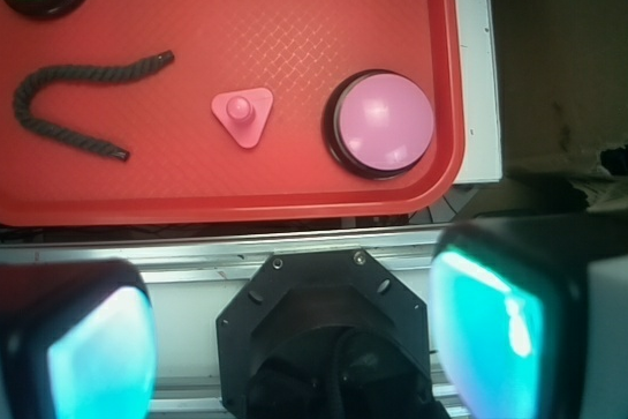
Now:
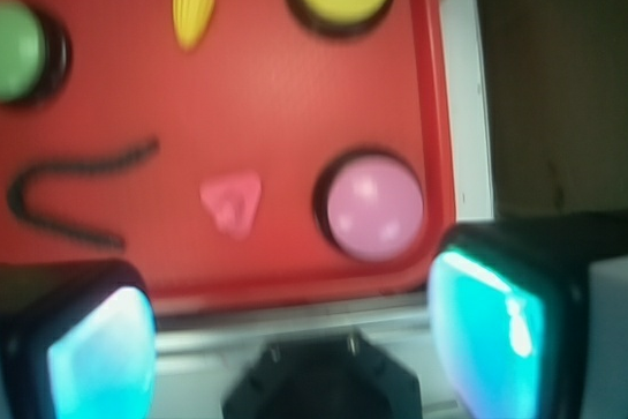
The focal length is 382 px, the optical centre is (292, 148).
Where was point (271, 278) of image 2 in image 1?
[276, 198]
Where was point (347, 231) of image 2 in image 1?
[358, 140]
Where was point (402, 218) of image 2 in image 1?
[413, 131]
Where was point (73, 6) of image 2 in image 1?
out of view
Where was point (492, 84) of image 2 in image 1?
[498, 24]
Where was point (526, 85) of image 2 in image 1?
[530, 24]
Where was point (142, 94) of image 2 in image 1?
[162, 9]
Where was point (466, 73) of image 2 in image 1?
[473, 13]
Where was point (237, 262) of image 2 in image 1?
[243, 180]
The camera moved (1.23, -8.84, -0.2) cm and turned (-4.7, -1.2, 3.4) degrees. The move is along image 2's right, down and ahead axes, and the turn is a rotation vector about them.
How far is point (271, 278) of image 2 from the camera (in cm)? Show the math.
Match in image 1: (276, 198)
Lens distortion: small
Without the rotation = (276, 198) rotated by (4.7, 1.2, -3.4) degrees = (286, 167)
Parallax in y = 167 − 278 = -111 px
Pixels from centre = 167 − 148 = 19 px
Depth = (focal length × move down − pixels from centre × move ahead) / parallax = (382 × (-8.84) − 19 × (-0.2)) / (-111) = (-3376.88 − (-3.8)) / (-111) = -3373.08 / (-111) = 30.4 cm
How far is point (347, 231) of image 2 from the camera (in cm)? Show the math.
Match in image 1: (358, 140)
Lens distortion: small
Without the rotation = (358, 140) rotated by (4.7, 1.2, -3.4) degrees = (365, 104)
Parallax in y = 104 − 231 = -127 px
Pixels from centre = 104 − 148 = -44 px
Depth = (focal length × move down − pixels from centre × move ahead) / parallax = (382 × (-8.84) − (-44) × (-0.2)) / (-127) = (-3376.88 − 8.8) / (-127) = -3385.68 / (-127) = 26.7 cm
